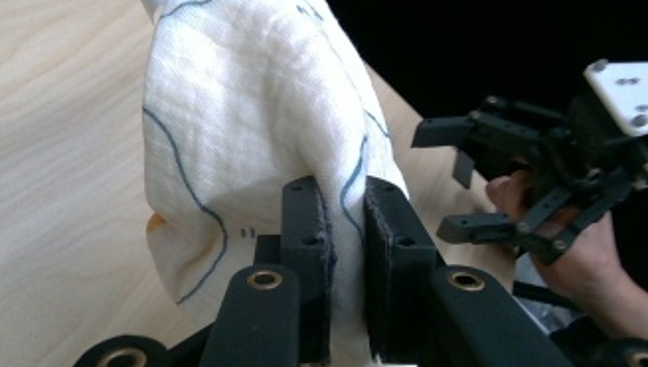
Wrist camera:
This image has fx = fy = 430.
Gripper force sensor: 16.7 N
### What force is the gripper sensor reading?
The gripper force sensor reads 16.7 N.

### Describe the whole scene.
A black gripper in the foreground is pinching a white cloth with thin blue lines over a light wooden surface. On the right, a person's hand is by a second black gripper with a white part on top. The background at the upper right is very dark.

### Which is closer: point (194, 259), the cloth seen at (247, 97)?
the cloth seen at (247, 97)

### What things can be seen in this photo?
There is a white cloth with blue lines, two black grippers, a person's hand and a light wooden surface.

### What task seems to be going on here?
The gripper seems to be picking up or handling a piece of cloth.

